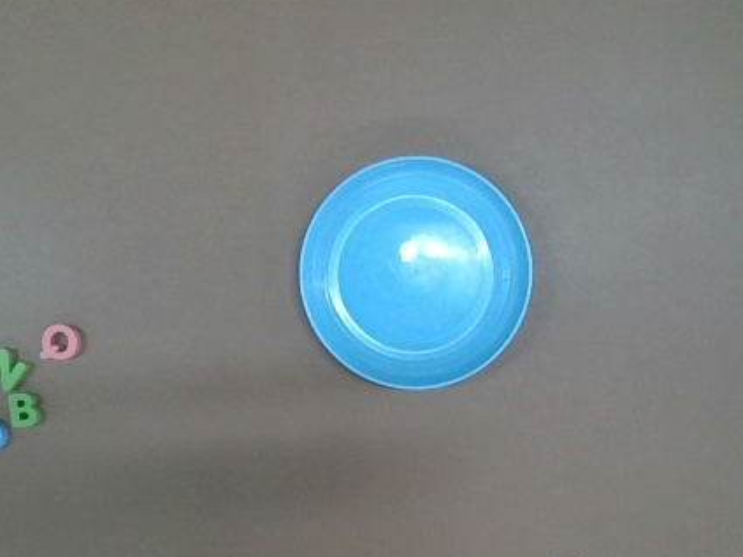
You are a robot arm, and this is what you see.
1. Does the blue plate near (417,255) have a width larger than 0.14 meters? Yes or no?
Yes.
